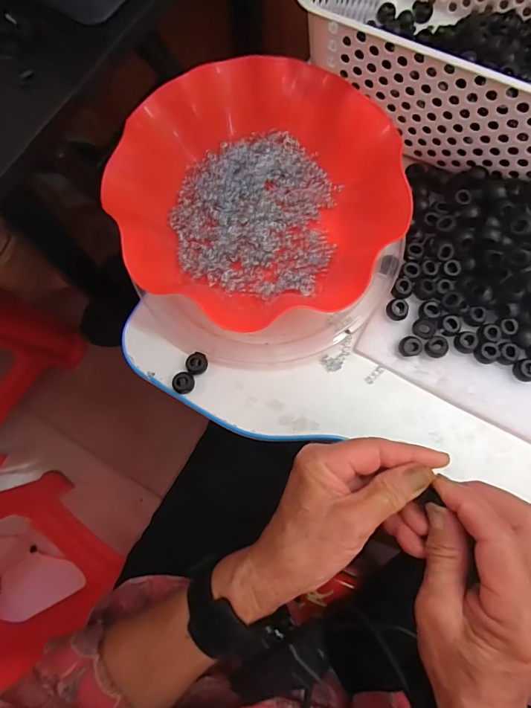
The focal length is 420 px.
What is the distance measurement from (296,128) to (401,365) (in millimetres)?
227

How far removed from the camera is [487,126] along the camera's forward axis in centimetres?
31.9

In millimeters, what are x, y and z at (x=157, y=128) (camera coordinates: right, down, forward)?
(-89, -186, 348)

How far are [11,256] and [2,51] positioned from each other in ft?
1.414

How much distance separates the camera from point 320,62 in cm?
34.2

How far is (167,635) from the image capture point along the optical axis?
0.301 m

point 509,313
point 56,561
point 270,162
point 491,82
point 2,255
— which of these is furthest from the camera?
point 56,561

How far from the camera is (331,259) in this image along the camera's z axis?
35.0 cm

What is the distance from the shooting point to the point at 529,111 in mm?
290

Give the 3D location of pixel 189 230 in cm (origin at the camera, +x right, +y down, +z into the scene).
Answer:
(-6.8, -11.0, 37.4)

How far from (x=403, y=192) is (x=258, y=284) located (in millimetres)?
133

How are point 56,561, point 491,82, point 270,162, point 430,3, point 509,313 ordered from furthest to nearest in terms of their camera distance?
point 56,561 → point 430,3 → point 270,162 → point 509,313 → point 491,82

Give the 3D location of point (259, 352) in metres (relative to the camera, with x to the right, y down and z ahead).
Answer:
(-0.005, -0.001, 0.355)

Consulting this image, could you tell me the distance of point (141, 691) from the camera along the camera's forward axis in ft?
0.928

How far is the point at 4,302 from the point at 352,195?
2.243ft

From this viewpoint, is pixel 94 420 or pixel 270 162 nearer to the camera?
pixel 270 162

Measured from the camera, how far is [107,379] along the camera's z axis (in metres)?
1.120

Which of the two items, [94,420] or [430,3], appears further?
[94,420]

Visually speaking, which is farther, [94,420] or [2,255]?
[94,420]

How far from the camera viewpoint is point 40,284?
803 mm

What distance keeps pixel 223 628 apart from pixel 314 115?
0.401 meters

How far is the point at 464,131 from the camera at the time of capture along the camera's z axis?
33.4cm

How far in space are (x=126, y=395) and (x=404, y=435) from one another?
3.195 feet
